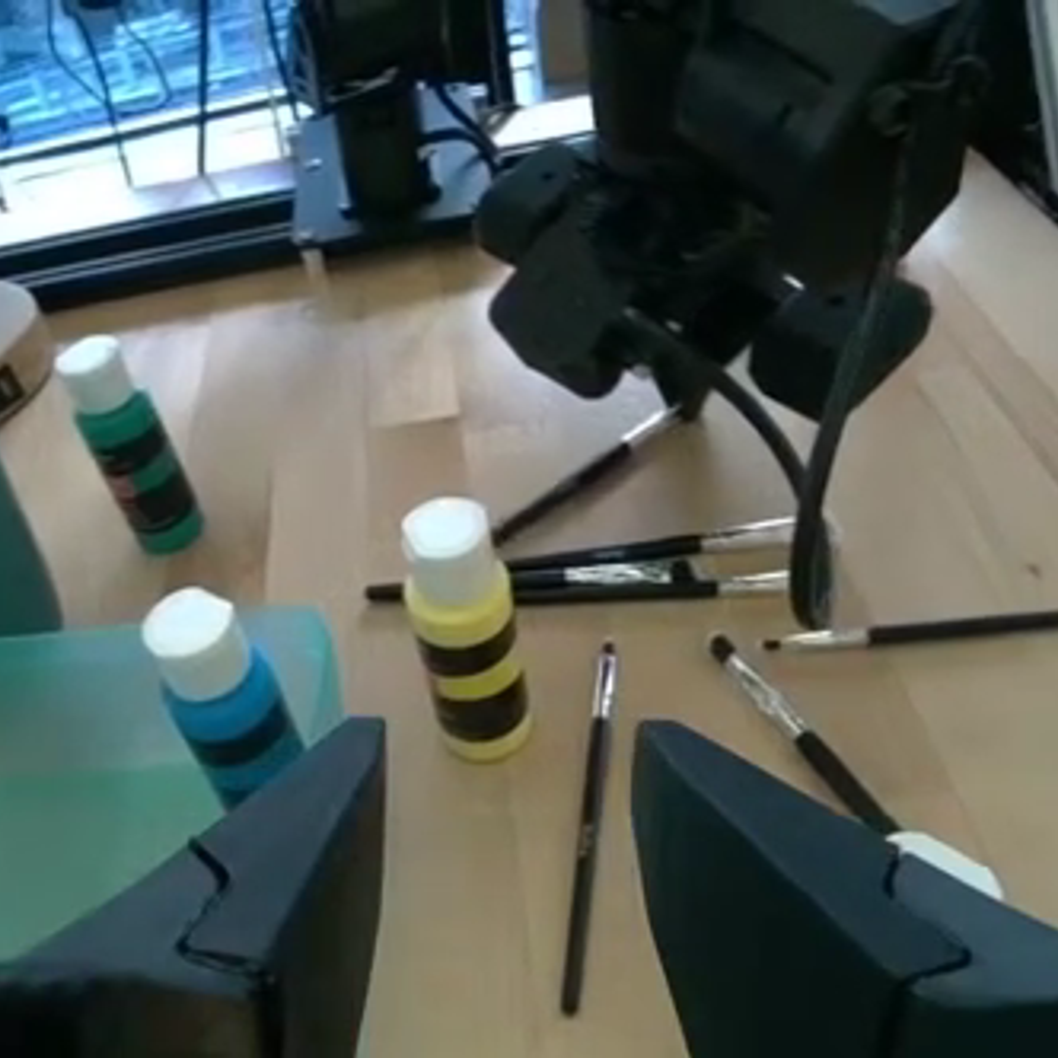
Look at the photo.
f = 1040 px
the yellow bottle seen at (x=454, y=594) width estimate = 3.1 cm
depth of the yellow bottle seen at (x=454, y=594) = 31.2 cm
